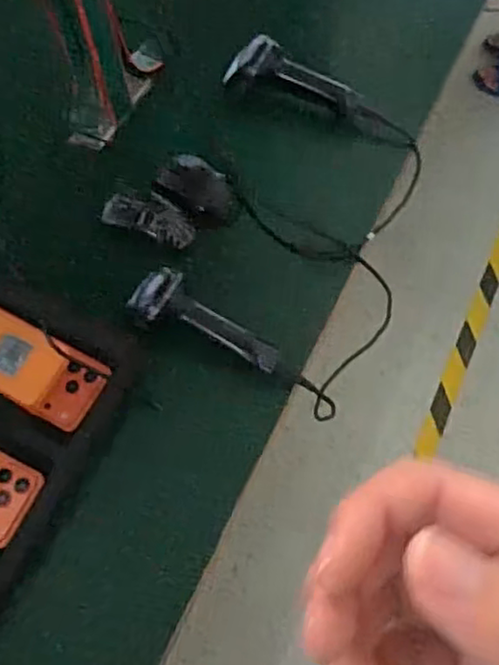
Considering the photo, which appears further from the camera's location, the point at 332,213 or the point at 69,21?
the point at 332,213

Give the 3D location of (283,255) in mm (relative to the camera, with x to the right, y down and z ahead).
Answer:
(39, -91, 786)

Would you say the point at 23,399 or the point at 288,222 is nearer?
the point at 23,399

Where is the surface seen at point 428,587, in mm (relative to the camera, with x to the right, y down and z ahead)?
(41, 58, 161)

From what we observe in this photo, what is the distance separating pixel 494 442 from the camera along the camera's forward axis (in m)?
1.481

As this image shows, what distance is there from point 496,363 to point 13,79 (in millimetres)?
1179

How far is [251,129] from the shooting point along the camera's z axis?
0.833 metres

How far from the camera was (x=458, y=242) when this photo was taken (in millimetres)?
1644

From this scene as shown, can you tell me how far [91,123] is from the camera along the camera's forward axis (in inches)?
32.26

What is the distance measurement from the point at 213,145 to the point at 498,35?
128.7cm

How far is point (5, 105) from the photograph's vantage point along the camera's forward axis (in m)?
1.309

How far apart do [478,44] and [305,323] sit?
1.396m

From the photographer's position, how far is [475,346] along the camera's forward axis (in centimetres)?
154.9

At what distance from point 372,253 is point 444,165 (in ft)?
1.161

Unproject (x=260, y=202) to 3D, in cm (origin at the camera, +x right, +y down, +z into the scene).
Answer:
(1.4, -15.9, 81.6)

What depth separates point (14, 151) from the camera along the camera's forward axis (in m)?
1.367

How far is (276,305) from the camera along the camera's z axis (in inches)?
29.76

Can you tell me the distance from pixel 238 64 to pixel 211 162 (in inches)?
5.12

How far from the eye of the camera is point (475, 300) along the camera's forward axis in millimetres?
1589

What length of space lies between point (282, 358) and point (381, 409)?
0.794m
